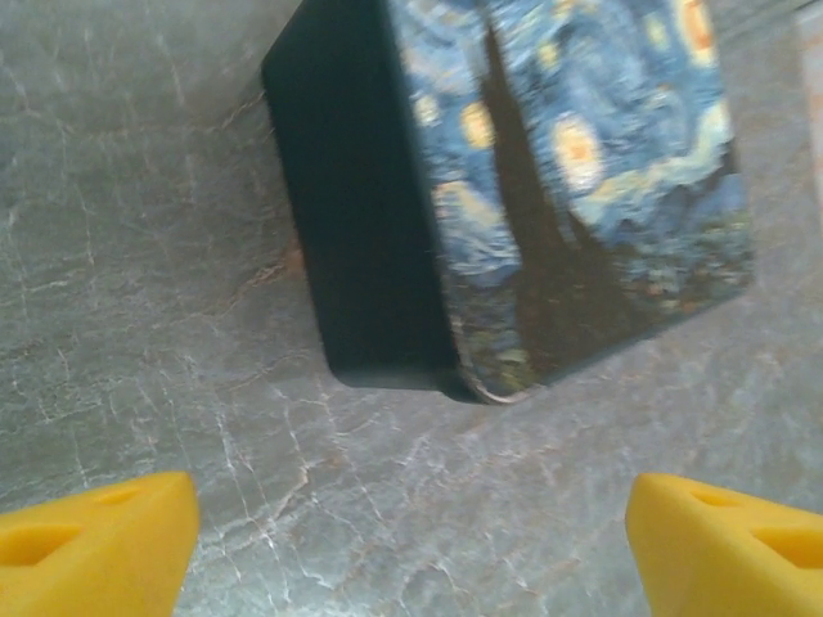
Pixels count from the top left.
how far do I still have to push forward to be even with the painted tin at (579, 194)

About 7.7 centimeters along the axis.

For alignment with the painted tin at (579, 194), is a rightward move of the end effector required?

Yes

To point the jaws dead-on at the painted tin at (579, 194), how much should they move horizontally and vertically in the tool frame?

Move the gripper 4.8 centimeters right and 3.8 centimeters up.

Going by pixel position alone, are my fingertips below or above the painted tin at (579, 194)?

In the camera image, the fingertips are below the painted tin at (579, 194).

